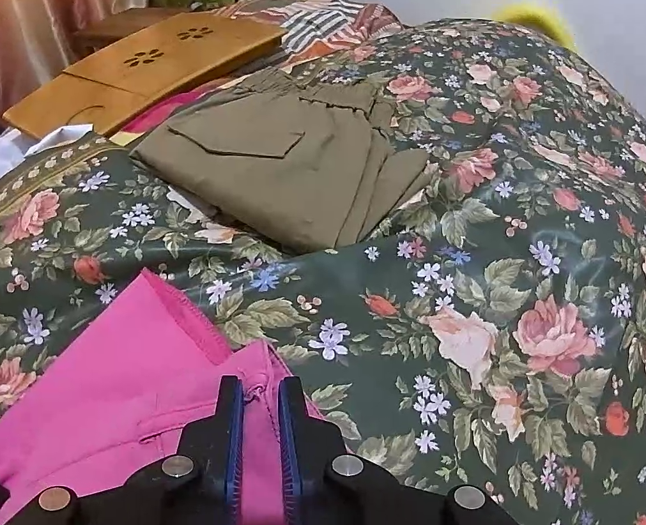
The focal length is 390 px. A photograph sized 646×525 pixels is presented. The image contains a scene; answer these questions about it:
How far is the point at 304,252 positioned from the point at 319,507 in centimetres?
21.1

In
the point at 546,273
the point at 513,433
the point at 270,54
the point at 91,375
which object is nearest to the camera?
the point at 91,375

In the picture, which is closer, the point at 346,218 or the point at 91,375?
the point at 91,375

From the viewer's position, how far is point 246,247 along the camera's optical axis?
10.93 inches

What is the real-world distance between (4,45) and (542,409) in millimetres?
1743

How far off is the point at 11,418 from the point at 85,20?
1.705m

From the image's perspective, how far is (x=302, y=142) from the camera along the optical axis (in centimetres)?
31.8

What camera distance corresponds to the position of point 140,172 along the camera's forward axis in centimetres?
30.5

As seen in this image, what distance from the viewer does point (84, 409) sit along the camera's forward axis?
14.0 centimetres

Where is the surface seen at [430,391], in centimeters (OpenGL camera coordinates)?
(5.8, -6.5, -19.3)

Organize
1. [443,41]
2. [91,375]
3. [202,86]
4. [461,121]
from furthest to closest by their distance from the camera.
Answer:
[202,86] → [443,41] → [461,121] → [91,375]

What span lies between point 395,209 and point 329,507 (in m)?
0.262

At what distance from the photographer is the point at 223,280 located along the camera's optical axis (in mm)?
235

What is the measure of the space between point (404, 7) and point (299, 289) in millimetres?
1547

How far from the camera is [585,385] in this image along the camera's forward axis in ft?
0.703

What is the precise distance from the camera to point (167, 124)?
1.101 feet

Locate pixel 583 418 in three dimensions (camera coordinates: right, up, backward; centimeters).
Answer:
(17.6, -9.4, -20.3)

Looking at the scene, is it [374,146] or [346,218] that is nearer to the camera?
[346,218]

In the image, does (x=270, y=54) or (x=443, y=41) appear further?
(x=270, y=54)

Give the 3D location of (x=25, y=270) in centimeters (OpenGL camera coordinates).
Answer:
(-20.9, -0.2, -22.3)

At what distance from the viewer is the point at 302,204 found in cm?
28.0

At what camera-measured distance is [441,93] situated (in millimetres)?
467

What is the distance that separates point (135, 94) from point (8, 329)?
46.9 centimetres
